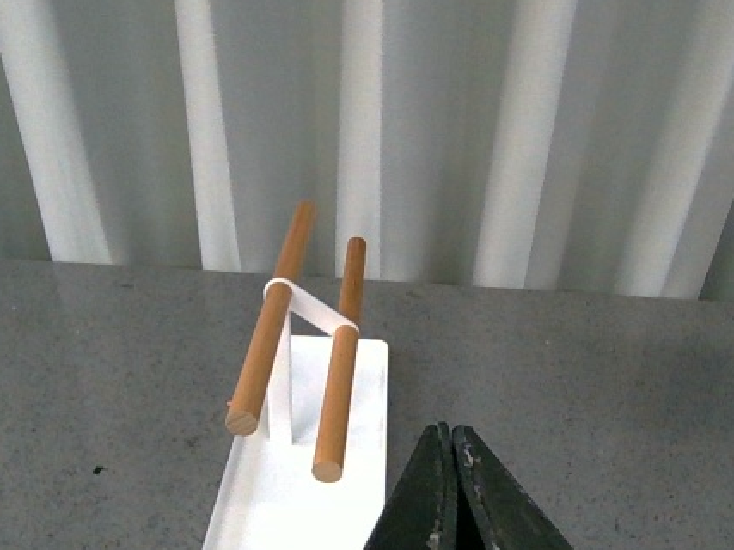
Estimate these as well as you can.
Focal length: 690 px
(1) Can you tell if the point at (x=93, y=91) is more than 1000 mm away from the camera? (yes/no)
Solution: No
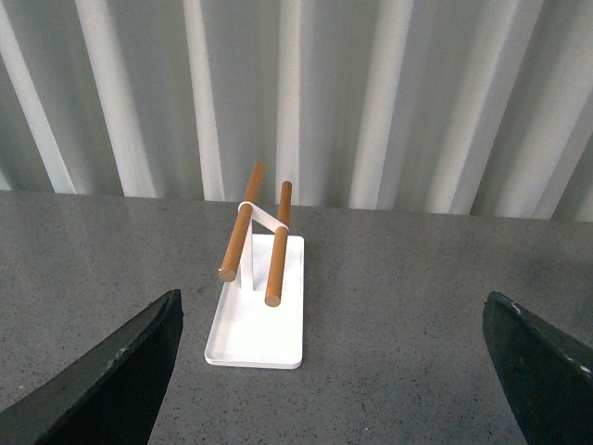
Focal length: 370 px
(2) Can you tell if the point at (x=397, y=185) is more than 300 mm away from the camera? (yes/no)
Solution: Yes
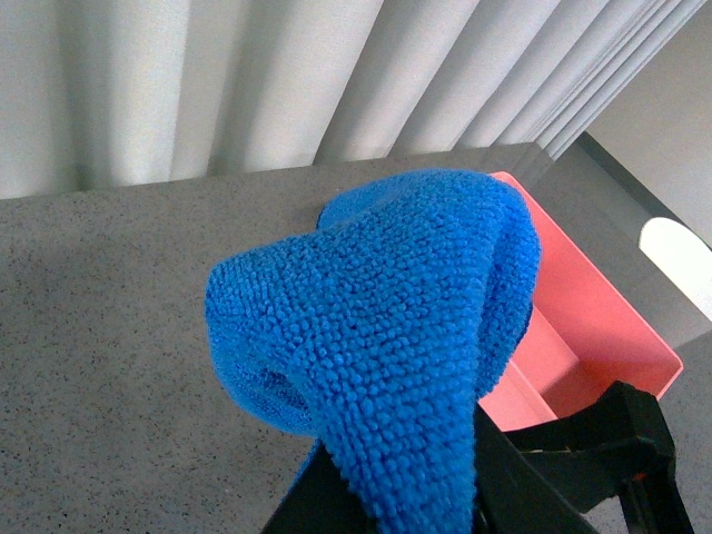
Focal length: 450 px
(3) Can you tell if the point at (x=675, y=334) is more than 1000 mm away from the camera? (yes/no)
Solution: No
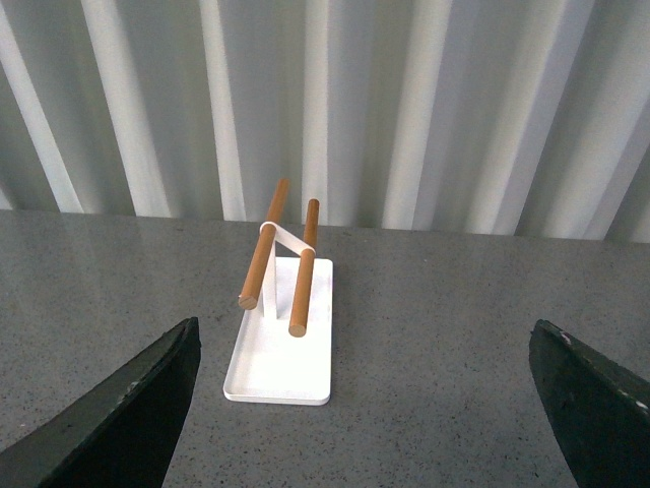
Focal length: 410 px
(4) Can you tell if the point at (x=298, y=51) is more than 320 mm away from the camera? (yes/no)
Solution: Yes
